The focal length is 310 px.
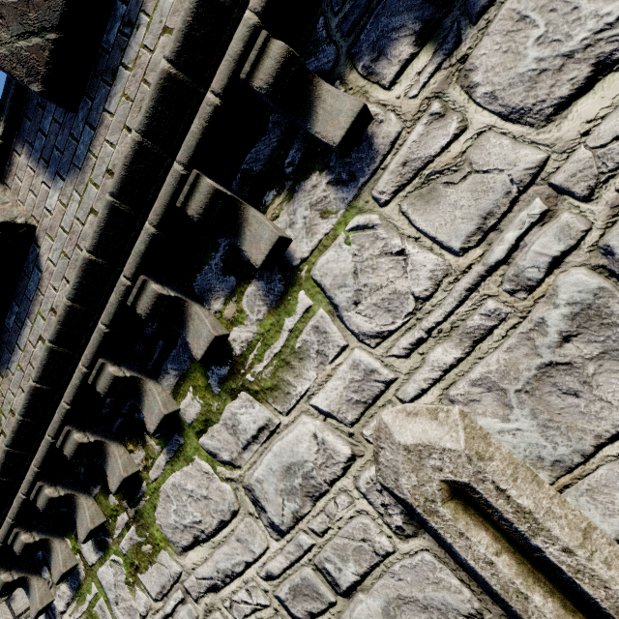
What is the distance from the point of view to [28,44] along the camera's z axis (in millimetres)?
2312

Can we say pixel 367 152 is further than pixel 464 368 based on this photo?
Yes

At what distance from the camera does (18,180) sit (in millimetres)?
3096

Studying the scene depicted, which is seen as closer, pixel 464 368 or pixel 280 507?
pixel 464 368

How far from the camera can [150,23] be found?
225 centimetres

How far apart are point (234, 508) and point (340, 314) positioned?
209 centimetres

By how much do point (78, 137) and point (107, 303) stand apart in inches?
56.6

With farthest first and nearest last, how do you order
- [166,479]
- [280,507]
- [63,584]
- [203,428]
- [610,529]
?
1. [63,584]
2. [166,479]
3. [203,428]
4. [280,507]
5. [610,529]

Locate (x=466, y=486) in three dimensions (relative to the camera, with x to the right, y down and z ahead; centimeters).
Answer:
(98, 110, 193)

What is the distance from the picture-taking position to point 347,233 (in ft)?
7.34

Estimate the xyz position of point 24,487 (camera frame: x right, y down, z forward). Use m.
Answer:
(-3.33, 2.08, 3.61)

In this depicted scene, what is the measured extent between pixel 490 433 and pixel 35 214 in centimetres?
432

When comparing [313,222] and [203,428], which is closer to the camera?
[313,222]

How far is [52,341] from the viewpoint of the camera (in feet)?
9.73

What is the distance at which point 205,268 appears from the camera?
2799 mm

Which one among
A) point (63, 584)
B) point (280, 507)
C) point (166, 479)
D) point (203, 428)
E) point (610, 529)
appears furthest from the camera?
point (63, 584)

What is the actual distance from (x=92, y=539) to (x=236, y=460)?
8.87 ft

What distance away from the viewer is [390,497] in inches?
88.4

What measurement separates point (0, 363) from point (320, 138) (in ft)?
13.9

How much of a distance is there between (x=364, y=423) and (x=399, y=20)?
273 cm

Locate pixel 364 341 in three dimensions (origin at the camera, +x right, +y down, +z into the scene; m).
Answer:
(0.40, 0.23, 2.24)

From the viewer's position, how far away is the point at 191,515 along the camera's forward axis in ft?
10.1

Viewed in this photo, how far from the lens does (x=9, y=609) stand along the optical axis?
987 inches
